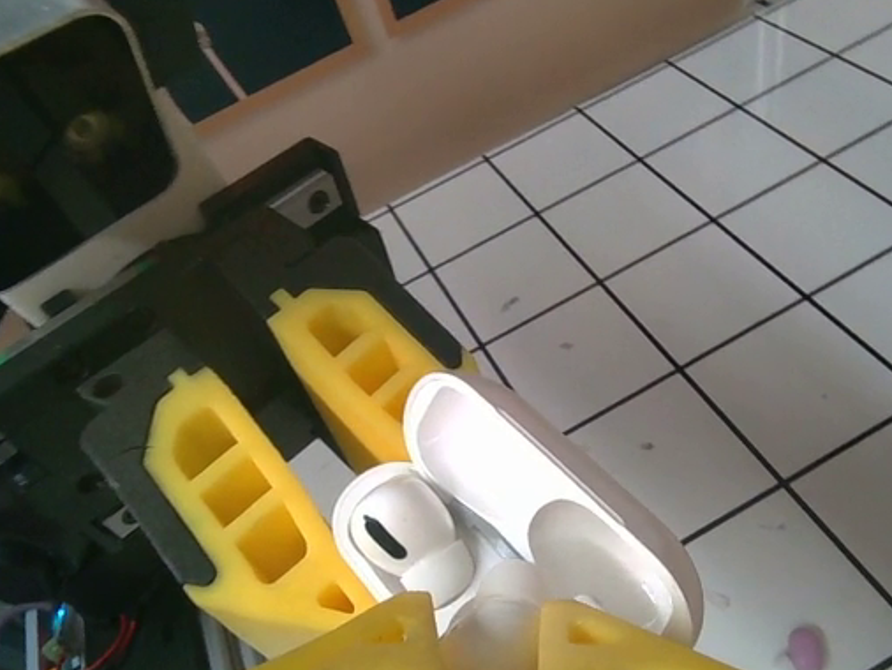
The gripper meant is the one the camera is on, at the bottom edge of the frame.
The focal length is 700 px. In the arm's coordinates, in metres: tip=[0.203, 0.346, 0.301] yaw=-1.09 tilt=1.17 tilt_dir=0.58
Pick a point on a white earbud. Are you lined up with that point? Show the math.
White earbud: at (401, 526)
Where the gripper would land, going straight down: (492, 639)
Gap right in the picture: about -0.015 m
Gap up in the picture: about 0.020 m
Picture right, in the arm's axes = (cos(yaw), sin(yaw)) = (cos(-1.09), sin(-1.09)) = (0.462, -0.887)
Picture up, in the arm's axes = (-sin(yaw), cos(yaw)) = (0.887, 0.462)
Move = gap right * picture right + gap up * picture up = -0.015 * (0.462, -0.887) + 0.020 * (0.887, 0.462) = (0.011, 0.023) m
New position = tip + move = (0.203, 0.346) + (0.011, 0.023) = (0.214, 0.369) m
Distance to move = sqrt(0.011^2 + 0.023^2) = 0.025 m
Lined up (within 0.02 m)? 0.025 >= 0.02, so no
